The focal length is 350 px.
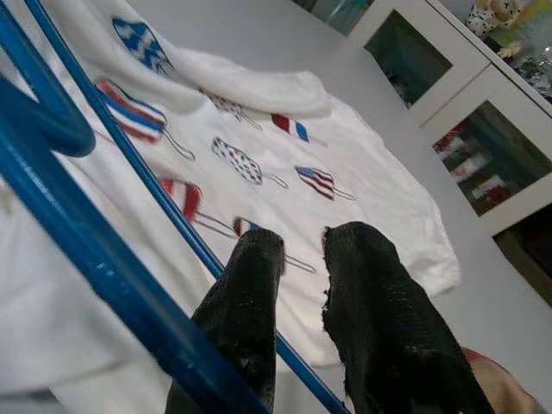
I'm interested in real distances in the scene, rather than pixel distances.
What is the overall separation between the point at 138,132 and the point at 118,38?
109mm

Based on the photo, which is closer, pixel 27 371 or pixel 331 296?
pixel 331 296

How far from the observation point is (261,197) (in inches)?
11.76

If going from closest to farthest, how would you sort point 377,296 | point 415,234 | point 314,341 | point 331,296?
1. point 377,296
2. point 331,296
3. point 314,341
4. point 415,234

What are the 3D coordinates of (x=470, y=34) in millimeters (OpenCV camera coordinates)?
(528, -459, 931)

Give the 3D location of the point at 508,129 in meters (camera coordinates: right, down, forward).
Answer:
(0.642, -0.206, 0.949)

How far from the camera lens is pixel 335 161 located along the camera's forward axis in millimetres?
424

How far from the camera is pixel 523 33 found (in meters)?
1.126

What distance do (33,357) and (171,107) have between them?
216 mm

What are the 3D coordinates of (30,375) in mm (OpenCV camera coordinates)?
(-89, 62, 126)

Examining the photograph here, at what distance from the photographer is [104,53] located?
0.891 feet

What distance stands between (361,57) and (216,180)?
2.465 ft

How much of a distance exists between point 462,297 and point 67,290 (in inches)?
16.40

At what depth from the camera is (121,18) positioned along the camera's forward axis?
0.982 ft

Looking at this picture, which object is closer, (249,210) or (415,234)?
(249,210)

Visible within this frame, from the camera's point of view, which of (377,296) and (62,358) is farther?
(62,358)

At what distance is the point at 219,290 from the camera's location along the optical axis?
0.235 feet

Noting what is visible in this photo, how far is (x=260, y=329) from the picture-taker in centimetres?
6.3

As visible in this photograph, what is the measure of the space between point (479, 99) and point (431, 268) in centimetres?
77.2

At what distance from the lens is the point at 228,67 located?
0.404 metres

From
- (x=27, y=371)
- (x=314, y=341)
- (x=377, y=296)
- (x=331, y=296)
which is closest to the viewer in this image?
(x=377, y=296)

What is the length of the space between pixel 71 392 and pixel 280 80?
0.414 metres

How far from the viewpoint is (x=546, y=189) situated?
91.4 centimetres
